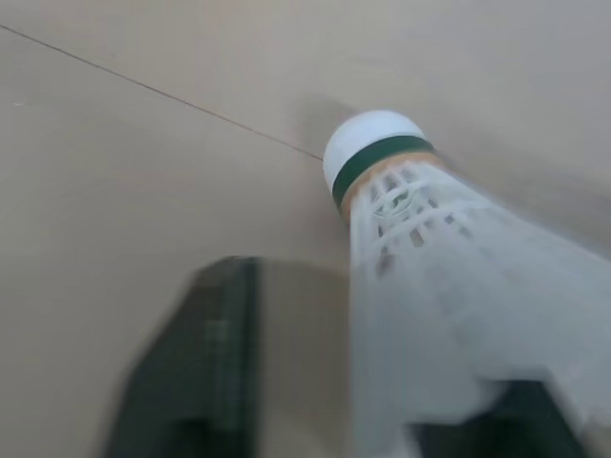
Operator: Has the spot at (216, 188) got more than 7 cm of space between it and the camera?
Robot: yes
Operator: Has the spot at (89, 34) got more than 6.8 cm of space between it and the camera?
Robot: yes
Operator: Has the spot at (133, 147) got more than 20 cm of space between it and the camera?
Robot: no
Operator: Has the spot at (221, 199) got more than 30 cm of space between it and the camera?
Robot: no
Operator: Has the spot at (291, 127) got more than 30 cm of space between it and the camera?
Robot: no
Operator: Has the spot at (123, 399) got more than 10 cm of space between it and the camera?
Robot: no
